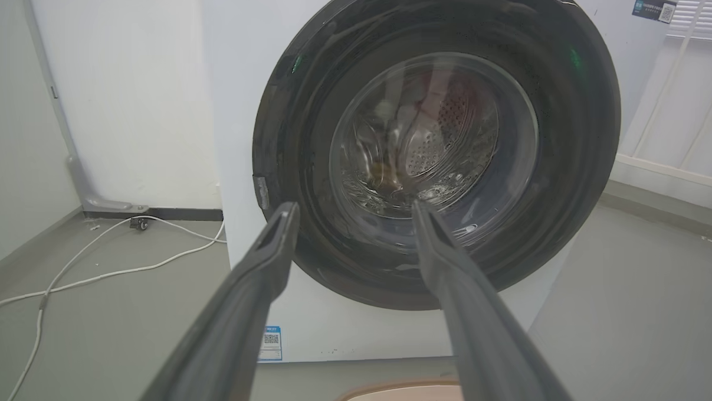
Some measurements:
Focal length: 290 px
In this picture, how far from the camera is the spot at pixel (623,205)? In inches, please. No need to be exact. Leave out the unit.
55
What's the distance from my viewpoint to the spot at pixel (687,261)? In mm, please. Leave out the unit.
992
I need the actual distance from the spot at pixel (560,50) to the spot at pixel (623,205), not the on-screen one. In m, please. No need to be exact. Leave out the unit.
1.56
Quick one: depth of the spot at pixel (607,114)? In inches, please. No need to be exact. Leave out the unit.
14
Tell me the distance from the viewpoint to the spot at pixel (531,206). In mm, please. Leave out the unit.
447
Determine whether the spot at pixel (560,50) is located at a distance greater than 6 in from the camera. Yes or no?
Yes
